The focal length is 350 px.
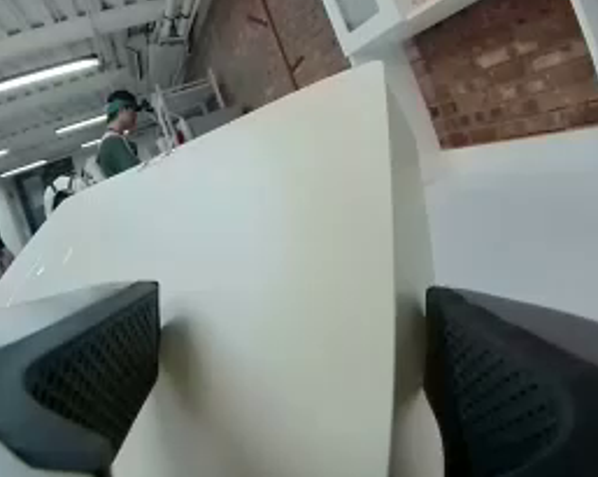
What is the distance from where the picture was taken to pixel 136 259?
0.127 metres

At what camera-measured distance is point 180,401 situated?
0.093m

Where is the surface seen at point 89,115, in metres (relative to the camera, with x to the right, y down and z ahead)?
(-3.308, -1.747, 4.782)

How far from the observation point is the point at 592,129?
2.357 feet

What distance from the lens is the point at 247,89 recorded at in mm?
2830

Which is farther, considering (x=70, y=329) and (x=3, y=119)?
(x=3, y=119)

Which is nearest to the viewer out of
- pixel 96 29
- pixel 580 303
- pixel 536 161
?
pixel 580 303

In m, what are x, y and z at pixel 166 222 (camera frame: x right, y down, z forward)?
(-0.049, -0.004, 0.128)

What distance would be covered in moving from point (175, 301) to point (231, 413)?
4.1 centimetres

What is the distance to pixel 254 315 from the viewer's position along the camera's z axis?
94 mm

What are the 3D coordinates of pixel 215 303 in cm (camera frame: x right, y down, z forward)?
(-2.4, 1.9, 10.4)

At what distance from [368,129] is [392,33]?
100.1 cm

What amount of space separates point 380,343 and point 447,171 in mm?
1281

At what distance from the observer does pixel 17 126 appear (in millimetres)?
4547

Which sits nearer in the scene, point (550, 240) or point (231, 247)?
point (231, 247)

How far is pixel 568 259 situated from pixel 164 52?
4.350m

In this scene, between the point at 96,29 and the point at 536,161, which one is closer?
the point at 536,161

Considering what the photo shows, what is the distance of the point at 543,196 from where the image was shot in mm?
827

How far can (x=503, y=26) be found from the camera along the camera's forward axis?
82.4 cm

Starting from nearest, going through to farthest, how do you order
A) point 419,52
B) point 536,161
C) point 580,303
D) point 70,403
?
point 70,403
point 580,303
point 536,161
point 419,52

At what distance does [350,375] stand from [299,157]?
66mm

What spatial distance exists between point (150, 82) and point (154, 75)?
0.916ft

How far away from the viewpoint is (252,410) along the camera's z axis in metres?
0.081
